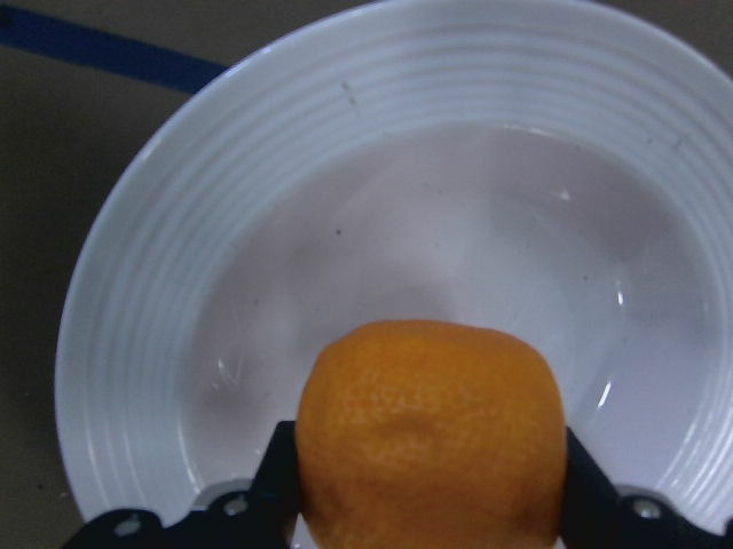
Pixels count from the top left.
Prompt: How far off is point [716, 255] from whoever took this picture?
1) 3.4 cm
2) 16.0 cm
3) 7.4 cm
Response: 2

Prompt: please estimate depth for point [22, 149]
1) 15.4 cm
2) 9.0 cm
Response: 1

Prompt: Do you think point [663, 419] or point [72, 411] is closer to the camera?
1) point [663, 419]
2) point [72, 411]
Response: 2

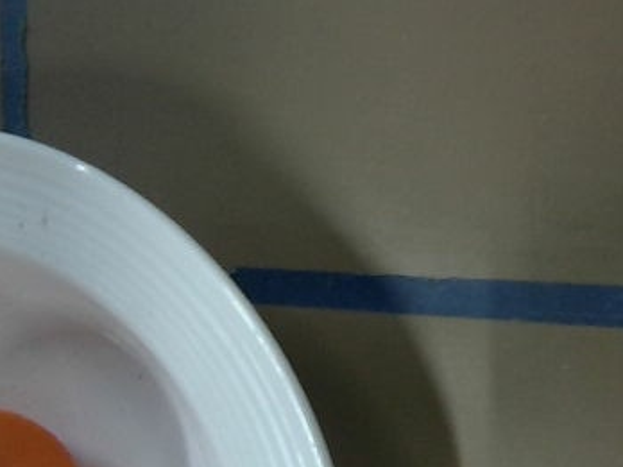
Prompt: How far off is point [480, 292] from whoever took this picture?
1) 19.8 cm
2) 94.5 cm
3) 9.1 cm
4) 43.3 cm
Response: 1

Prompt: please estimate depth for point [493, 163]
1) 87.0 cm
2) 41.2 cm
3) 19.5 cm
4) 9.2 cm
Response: 3

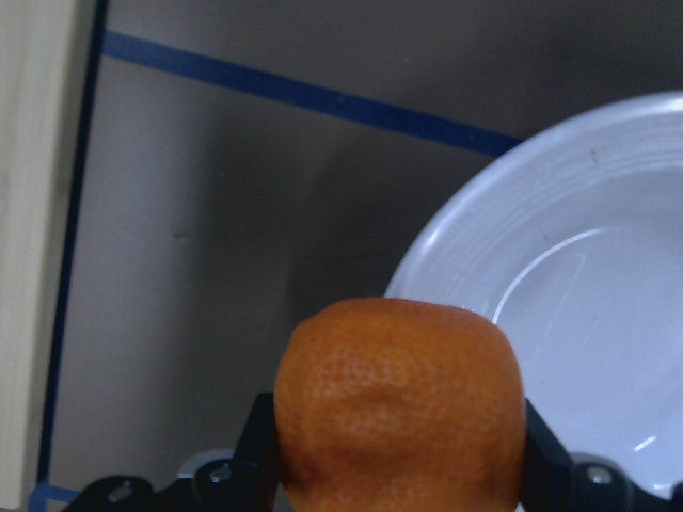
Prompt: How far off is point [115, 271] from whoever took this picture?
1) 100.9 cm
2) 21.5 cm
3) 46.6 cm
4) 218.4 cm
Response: 2

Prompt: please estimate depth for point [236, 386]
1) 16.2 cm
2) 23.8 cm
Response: 2

